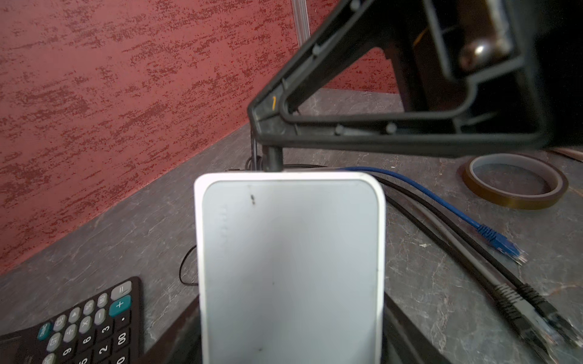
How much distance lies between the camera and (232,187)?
0.073 metres

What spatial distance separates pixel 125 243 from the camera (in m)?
0.353

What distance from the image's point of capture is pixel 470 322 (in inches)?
7.03

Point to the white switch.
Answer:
(290, 236)

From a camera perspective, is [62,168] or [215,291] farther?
[62,168]

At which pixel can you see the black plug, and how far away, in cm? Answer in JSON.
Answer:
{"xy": [272, 158], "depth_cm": 8.1}

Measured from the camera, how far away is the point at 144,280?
289 mm

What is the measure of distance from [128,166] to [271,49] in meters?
0.501

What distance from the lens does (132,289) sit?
0.267 meters

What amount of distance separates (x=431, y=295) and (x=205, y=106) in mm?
582

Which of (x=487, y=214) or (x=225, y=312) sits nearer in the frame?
(x=225, y=312)

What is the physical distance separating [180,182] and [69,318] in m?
0.264

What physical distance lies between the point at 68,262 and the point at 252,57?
0.597 meters

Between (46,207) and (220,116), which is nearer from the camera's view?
(46,207)

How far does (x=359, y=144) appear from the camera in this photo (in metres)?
0.066

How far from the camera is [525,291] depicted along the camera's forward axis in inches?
6.89

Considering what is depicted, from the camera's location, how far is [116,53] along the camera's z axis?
40.1 centimetres

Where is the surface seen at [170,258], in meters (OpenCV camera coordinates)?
(-0.177, 0.109, 0.307)

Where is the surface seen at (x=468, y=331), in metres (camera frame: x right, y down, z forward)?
(0.153, 0.120, 0.175)
